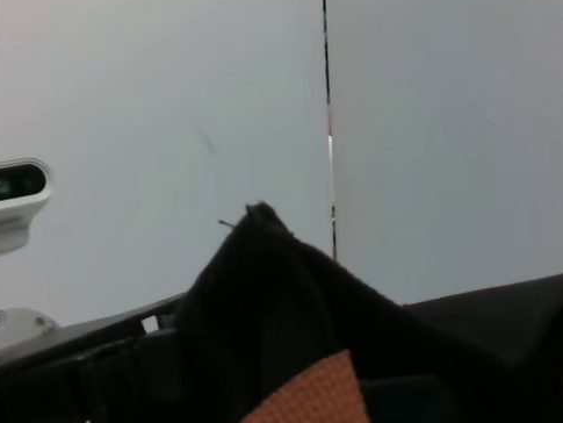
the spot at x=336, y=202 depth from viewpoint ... 755 mm.
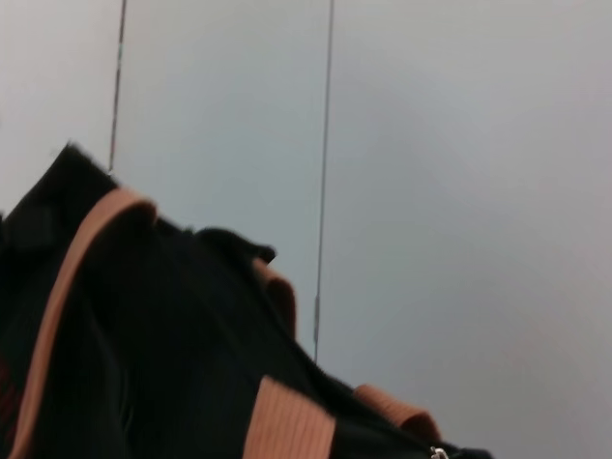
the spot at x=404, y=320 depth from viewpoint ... 526 mm.
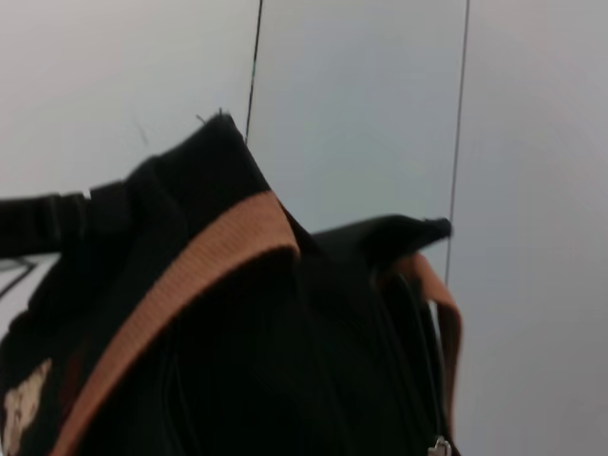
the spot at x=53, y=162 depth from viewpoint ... 690 mm.
